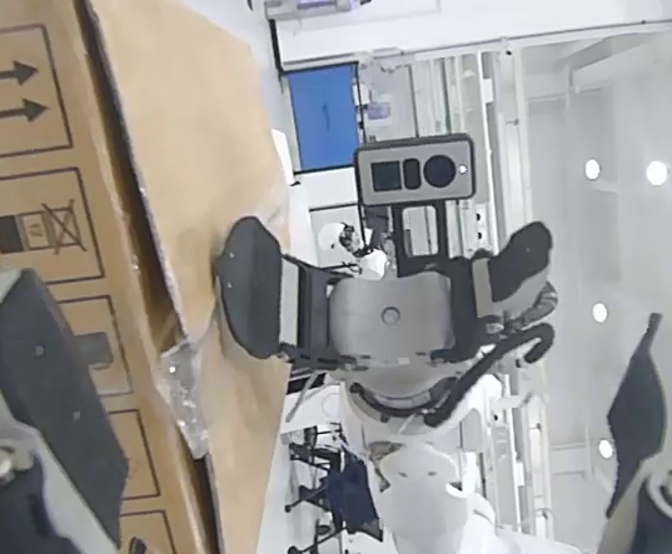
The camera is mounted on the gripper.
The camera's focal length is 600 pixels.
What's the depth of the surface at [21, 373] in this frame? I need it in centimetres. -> ~9 centimetres.
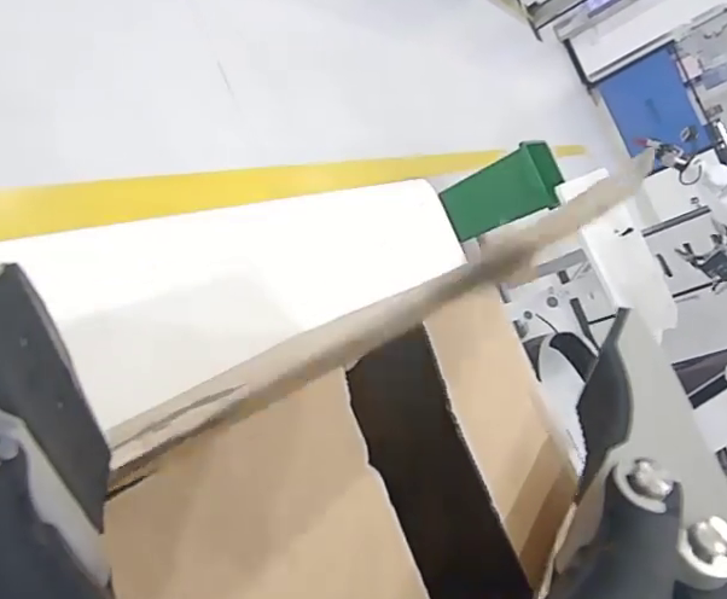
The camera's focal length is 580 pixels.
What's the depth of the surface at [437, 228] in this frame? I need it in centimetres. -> ~74 centimetres.
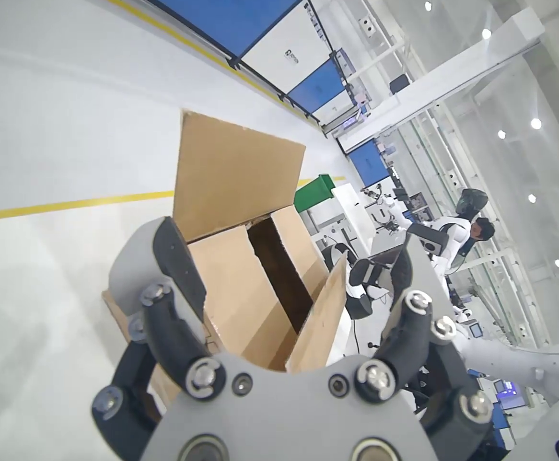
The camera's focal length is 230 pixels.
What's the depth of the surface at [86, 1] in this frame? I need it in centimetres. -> ~126 centimetres.
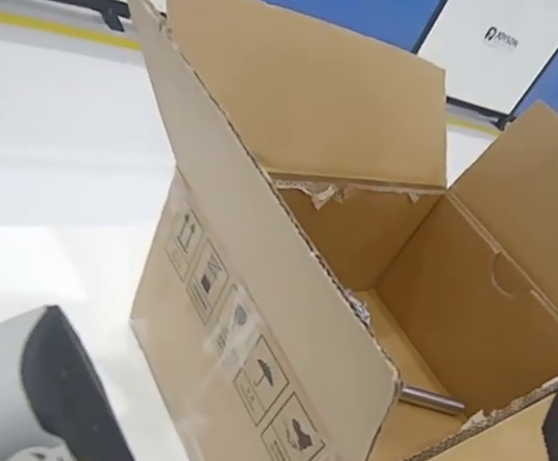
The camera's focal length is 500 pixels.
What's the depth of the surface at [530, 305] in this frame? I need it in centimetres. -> ~44 centimetres.
